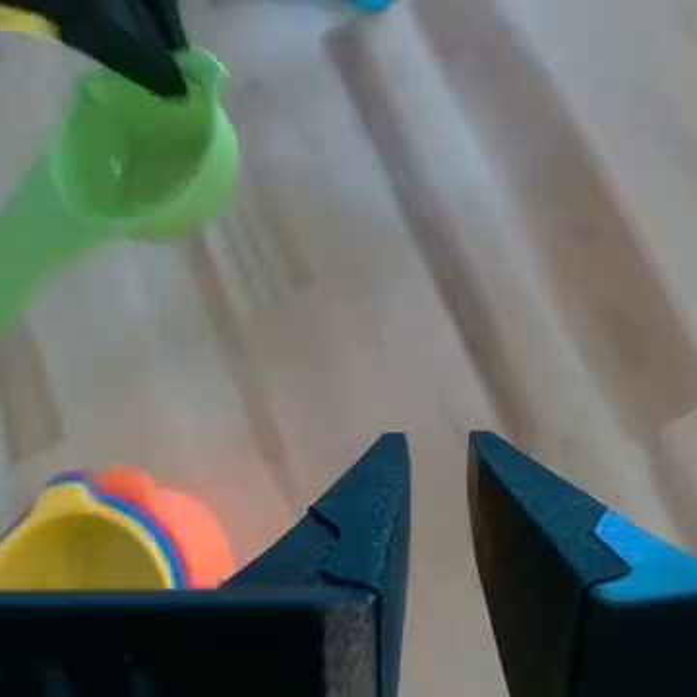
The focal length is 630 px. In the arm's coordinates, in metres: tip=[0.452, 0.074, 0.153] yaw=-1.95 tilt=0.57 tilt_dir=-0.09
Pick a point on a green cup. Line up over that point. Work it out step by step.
Green cup: pixel (132, 181)
Going straight down, the gripper lands at: (476, 463)
Gap right in the picture ≈ -0.117 m
Gap up in the picture ≈ 0.099 m
Picture right, in the arm's axes = (cos(yaw), sin(yaw)) = (cos(-1.95), sin(-1.95)) = (-0.370, -0.929)
Picture up, in the arm's axes = (-sin(yaw), cos(yaw)) = (0.929, -0.370)
Move = gap right × picture right + gap up × picture up = -0.117 × (-0.370, -0.929) + 0.099 × (0.929, -0.370) = (0.135, 0.072) m
Goal = tip + move = (0.452, 0.074) + (0.135, 0.072) = (0.587, 0.146) m
Distance to move = √(0.135² + 0.072²) = 0.153 m
Lined up already (within 0.02 m)? 0.153 ≥ 0.02, so no
